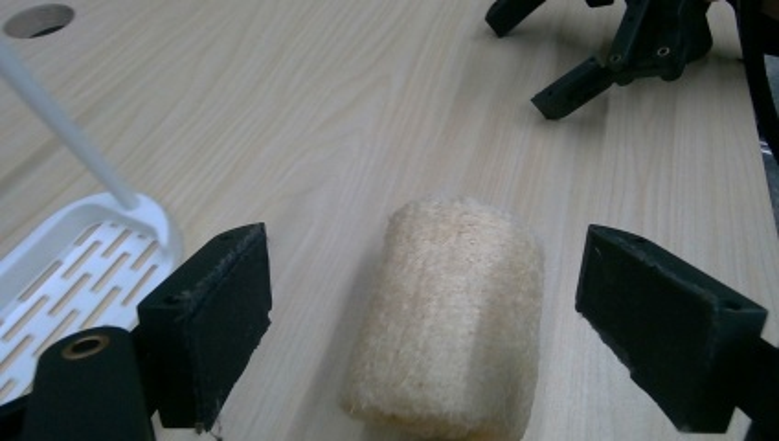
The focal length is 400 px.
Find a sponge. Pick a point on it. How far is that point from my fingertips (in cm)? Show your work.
Where the fingertips would meet: at (423, 247), depth ≈ 11.4 cm
Sponge: at (441, 373), depth ≈ 10.8 cm
Forward = object depth - fingertip depth = 10.8 - 11.4 = -0.6 cm
Right of the fingertips ≈ 0.5 cm
Down from the fingertips ≈ 3.4 cm
Total distance = √(forward² + right² + down²) = √((-0.6)² + 0.5² + 3.4²) = 3.5 cm
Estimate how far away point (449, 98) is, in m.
0.27
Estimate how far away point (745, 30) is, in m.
0.30
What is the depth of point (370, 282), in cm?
19.0
